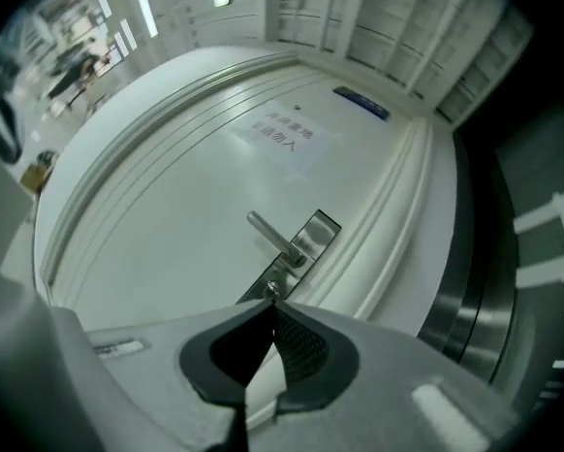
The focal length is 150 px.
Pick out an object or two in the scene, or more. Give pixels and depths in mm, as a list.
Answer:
- lock plate (297, 253): 243 mm

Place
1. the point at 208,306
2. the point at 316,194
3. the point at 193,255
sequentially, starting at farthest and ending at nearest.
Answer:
the point at 316,194, the point at 193,255, the point at 208,306

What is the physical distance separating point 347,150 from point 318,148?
3.70 inches

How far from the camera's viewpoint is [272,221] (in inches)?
12.65

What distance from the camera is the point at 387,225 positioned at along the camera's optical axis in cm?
28.2

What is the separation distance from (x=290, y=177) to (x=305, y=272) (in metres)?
0.231

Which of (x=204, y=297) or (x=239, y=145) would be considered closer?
(x=204, y=297)

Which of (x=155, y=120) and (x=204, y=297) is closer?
(x=204, y=297)

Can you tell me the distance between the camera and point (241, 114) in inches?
17.53

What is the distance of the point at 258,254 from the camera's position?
0.979 ft

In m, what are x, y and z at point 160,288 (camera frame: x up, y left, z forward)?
(-0.147, 0.280, 0.262)

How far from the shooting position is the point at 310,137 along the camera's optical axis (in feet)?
1.352

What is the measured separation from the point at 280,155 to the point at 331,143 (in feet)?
0.570

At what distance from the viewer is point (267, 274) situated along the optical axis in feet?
0.923

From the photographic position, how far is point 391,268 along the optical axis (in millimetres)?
247

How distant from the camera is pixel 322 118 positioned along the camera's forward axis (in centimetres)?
44.9

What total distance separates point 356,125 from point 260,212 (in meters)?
0.490

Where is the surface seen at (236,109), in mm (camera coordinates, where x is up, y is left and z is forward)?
(452, 169, 458)
